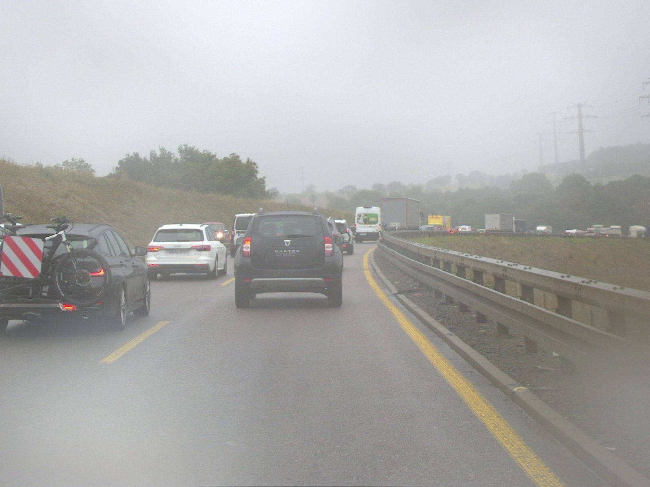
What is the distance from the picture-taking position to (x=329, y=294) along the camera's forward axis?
73.9 feet

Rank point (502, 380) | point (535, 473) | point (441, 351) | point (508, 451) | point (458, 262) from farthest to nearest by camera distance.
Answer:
point (458, 262) > point (441, 351) > point (502, 380) > point (508, 451) > point (535, 473)

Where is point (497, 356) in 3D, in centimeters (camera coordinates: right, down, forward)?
(171, 112, 1389)

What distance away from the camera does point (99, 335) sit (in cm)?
1668

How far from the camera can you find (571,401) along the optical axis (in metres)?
10.7

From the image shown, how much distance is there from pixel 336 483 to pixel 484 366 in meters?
5.65

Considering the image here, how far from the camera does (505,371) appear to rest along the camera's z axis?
12556 millimetres

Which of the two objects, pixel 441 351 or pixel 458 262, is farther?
pixel 458 262

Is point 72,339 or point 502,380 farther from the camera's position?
point 72,339

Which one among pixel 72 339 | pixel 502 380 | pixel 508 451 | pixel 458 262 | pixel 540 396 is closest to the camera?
pixel 508 451

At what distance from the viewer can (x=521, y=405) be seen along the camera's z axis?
10938 mm

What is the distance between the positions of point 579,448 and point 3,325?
9.56m

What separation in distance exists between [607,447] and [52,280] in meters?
9.67

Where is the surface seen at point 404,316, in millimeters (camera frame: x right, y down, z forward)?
(1180, 1084, 20757)

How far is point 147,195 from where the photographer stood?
55.3ft

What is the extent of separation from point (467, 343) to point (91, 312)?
4735 millimetres

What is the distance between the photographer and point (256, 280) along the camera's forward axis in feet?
73.4

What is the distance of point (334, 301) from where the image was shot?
73.6 ft

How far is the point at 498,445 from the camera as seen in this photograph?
29.9 ft

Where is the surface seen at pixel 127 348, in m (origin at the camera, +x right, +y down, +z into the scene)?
(-2.38, 1.26, 16.78)

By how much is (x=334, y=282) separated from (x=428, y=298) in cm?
217

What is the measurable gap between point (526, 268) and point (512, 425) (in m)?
4.96

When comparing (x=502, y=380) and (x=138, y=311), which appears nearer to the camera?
(x=502, y=380)
